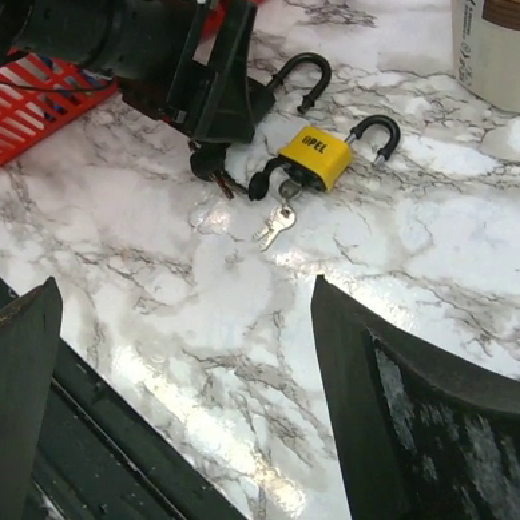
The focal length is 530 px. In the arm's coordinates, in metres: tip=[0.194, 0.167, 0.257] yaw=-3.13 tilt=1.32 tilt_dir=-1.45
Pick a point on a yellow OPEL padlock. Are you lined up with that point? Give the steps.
Yellow OPEL padlock: at (317, 157)
Spot straight below the gripper: (345, 391)
Offset right in the image ≈ 0.005 m, after correcting for the viewing angle (in raw pixels, the point is left of the landing spot)
Offset up in the image ≈ 0.165 m
Image right, in the arm's axes = (cos(yaw), sin(yaw)) = (cos(-3.13), sin(-3.13)) = (-1.000, -0.012)
Image up, in the arm's axes = (-sin(yaw), cos(yaw)) = (0.012, -1.000)
Move = offset right × image right + offset up × image up = 0.005 × (-1.000, -0.012) + 0.165 × (0.012, -1.000) = (-0.003, -0.165) m
New position = tip + move = (0.194, 0.167) + (-0.003, -0.165) = (0.191, 0.002) m
Distance to move = √((-0.003)² + (-0.165)²) = 0.165 m
Lined up (within 0.02 m)? 0.165 ≥ 0.02, so no
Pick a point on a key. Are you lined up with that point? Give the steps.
Key: at (281, 219)
Spot straight below the gripper: (345, 391)
Offset right in the image ≈ -0.033 m
Offset up in the image ≈ 0.132 m
Image right, in the arm's axes = (cos(yaw), sin(yaw)) = (cos(-3.13), sin(-3.13)) = (-1.000, -0.012)
Image up, in the arm's axes = (-sin(yaw), cos(yaw)) = (0.012, -1.000)
Move = offset right × image right + offset up × image up = -0.033 × (-1.000, -0.012) + 0.132 × (0.012, -1.000) = (0.035, -0.132) m
New position = tip + move = (0.194, 0.167) + (0.035, -0.132) = (0.229, 0.035) m
Distance to move = √(0.035² + (-0.132)²) = 0.137 m
Lined up (within 0.02 m)? 0.137 ≥ 0.02, so no
